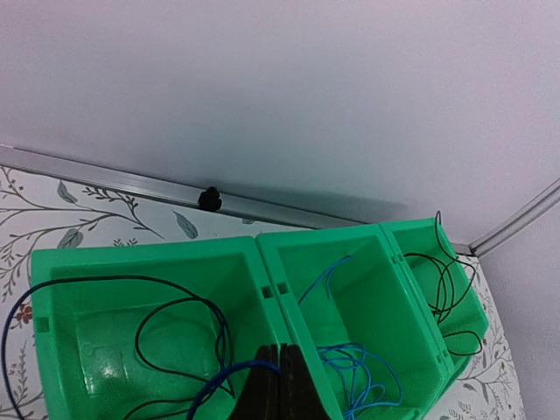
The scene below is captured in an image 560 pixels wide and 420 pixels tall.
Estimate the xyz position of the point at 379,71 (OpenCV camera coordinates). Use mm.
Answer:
(81, -107, 211)

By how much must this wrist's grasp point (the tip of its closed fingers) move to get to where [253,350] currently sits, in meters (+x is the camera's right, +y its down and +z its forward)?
(-0.014, 0.030, 0.062)

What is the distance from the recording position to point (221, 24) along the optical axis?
0.553ft

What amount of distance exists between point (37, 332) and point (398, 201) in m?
0.385

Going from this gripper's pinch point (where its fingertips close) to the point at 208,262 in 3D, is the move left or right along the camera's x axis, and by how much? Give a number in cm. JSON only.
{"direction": "left", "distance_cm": 3.7}

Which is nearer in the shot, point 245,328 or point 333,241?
point 245,328

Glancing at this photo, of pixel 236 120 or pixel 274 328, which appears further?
pixel 236 120

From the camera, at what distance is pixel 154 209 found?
23.7 centimetres

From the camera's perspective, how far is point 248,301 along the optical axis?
0.518ft

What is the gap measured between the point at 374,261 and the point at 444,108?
0.161 m

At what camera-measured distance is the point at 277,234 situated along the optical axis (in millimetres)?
178

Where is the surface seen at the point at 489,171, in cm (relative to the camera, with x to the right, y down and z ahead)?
(29.3, -4.7, 33.9)

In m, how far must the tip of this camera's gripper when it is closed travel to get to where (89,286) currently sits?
0.108

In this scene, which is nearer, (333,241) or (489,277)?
(333,241)

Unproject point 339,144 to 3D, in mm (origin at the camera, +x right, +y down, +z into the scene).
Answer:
(58, -58, 274)

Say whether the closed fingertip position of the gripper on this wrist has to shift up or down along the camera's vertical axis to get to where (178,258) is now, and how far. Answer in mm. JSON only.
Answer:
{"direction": "up", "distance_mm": 26}

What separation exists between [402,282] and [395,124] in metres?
0.144

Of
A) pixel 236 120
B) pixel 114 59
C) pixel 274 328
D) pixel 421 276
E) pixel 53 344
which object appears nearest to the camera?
pixel 53 344

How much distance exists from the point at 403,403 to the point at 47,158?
0.381 metres

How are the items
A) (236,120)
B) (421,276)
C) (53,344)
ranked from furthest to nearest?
1. (421,276)
2. (236,120)
3. (53,344)

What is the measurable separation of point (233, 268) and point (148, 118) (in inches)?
5.64

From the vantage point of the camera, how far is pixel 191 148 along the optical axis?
0.835ft

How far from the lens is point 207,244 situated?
15.4 cm

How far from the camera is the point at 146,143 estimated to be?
0.793 feet

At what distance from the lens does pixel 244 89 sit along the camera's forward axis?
0.215 m

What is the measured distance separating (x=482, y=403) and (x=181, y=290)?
1.397ft

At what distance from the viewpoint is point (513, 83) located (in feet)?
0.718
